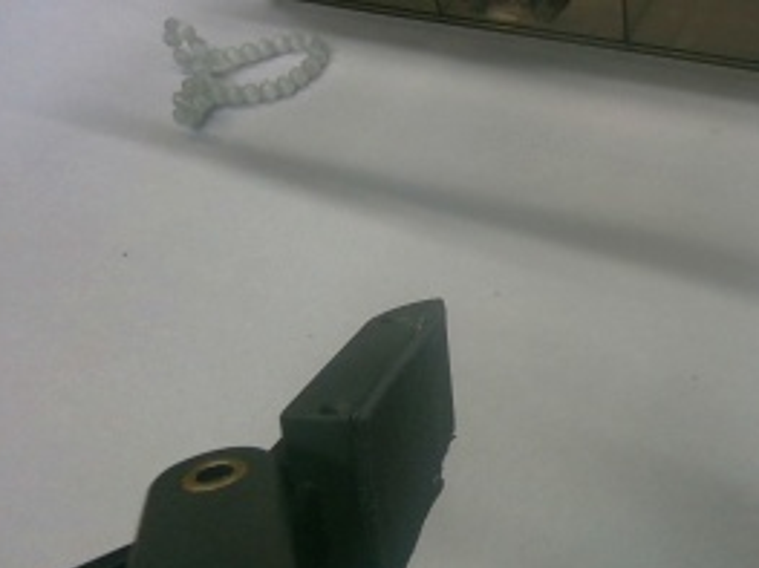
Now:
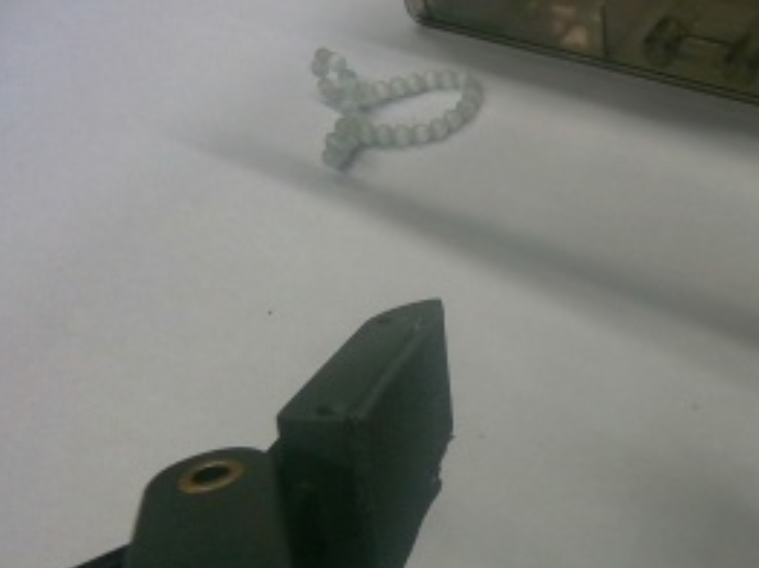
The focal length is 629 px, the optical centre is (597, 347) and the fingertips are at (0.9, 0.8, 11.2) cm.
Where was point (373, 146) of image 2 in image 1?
[226, 105]
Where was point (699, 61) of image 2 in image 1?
[512, 5]
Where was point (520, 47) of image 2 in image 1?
[364, 9]
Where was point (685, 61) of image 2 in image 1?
[500, 6]
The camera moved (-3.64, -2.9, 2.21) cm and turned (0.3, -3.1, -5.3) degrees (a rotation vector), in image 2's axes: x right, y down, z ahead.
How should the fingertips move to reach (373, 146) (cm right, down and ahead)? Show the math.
In image 1: (226, 105)
Lens distortion: small
With the camera's turn undone = (226, 105) rotated by (-0.3, 3.1, 5.3) degrees = (294, 85)
Disparity in x = 294 - 373 = -79 px
Pixels from centre = 294 - 597 = -303 px
Depth = (focal length * move right - pixels from centre * move ahead) / disparity = (629 * (-3.64) - (-303) * 2.21) / (-79) = (-2289.56 - (-669.63)) / (-79) = -1619.93 / (-79) = 20.5 cm
Right of the camera = (x - centre x) * depth / focal length = (373 - 597) * 20.5 / 629 = -7.3 cm
Down from the camera = (y - centre y) * depth / focal length = (146 - 347) * 20.5 / 629 = -6.6 cm
From the fingertips = (right, down, depth) - fingertips = (-7.3, -6.6, 20.5) - (0.9, 0.8, 11.2) = (-8.2, -7.4, 9.3) cm
If I closed now, would that point be between the fingertips? no
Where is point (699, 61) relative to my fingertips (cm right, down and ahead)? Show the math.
In image 1: (512, 5)
Lens distortion: small
With the camera's turn undone = (512, 5) rotated by (-0.3, 3.1, 5.3) degrees = (578, 6)
Disparity in x = 578 - 699 = -121 px
Pixels from centre = 578 - 597 = -19 px
Depth = (focal length * move right - pixels from centre * move ahead) / disparity = (629 * (-3.64) - (-19) * 2.21) / (-121) = (-2289.56 - (-41.99)) / (-121) = -2247.57 / (-121) = 18.6 cm
Right of the camera = (x - centre x) * depth / focal length = (699 - 597) * 18.6 / 629 = 3.0 cm
Down from the camera = (y - centre y) * depth / focal length = (61 - 347) * 18.6 / 629 = -8.5 cm
From the fingertips = (right, down, depth) - fingertips = (3.0, -8.5, 18.6) - (0.9, 0.8, 11.2) = (2.1, -9.3, 7.4) cm
If I closed now, would that point be between the fingertips? no
